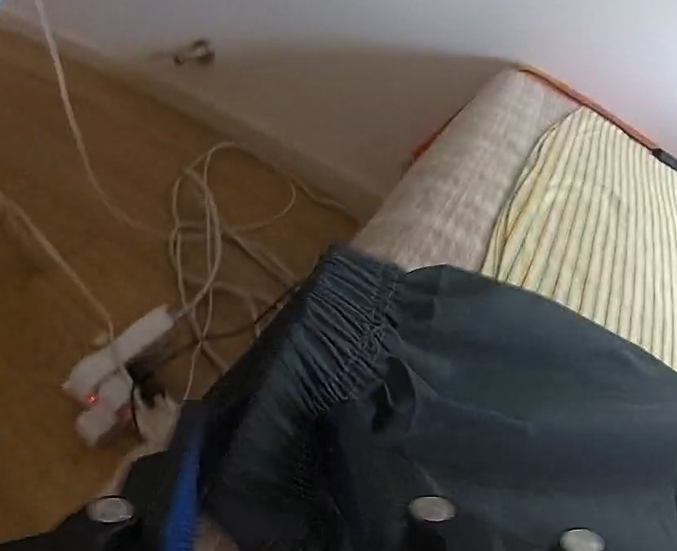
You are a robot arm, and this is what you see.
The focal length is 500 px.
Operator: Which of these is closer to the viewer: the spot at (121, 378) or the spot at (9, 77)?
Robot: The spot at (121, 378)
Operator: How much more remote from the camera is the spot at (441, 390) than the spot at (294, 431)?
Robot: 0.023 metres
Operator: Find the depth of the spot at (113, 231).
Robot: 0.633 metres
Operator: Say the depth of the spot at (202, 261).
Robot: 0.648 metres
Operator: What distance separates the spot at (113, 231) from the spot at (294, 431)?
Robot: 0.598 metres
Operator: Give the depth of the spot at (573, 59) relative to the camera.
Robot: 0.554 metres
